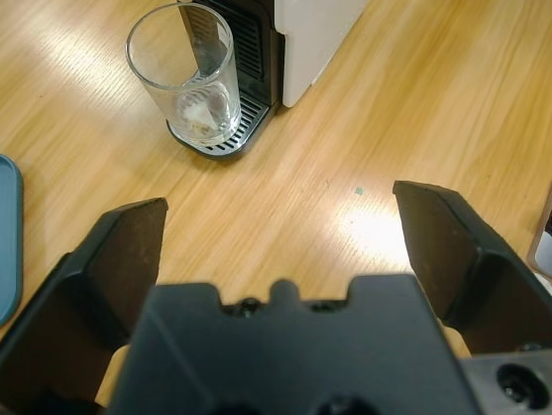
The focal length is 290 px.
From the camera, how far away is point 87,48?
1.106 feet

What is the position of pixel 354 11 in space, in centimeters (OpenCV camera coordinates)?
(8.4, -21.0, 32.5)

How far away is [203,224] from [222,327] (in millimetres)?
236

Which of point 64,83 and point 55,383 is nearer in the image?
point 55,383

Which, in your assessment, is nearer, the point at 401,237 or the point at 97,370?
the point at 97,370

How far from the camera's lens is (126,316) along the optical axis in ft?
0.29

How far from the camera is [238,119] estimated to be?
27.5 cm

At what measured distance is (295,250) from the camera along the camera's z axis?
273 mm

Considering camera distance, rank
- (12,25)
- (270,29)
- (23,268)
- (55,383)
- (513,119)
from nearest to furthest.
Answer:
(55,383)
(270,29)
(23,268)
(513,119)
(12,25)

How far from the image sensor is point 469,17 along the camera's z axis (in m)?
0.36

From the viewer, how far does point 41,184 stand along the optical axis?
287 millimetres

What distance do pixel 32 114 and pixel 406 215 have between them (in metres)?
0.38

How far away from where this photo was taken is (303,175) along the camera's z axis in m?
0.30

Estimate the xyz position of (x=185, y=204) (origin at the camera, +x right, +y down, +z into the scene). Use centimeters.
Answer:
(-8.7, -0.3, 28.4)

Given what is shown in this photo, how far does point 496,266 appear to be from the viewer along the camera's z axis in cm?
7.2

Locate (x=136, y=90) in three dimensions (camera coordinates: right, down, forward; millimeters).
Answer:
(-150, -125, 321)

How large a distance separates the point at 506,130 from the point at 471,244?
325 millimetres

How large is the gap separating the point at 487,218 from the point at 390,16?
0.853ft

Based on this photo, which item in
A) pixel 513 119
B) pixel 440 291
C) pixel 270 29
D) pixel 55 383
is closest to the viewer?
pixel 55 383

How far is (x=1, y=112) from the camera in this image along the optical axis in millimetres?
310

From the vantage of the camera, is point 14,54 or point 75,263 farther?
point 14,54

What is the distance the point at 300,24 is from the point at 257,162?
12.4 centimetres

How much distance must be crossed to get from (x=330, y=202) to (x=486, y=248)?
217 mm
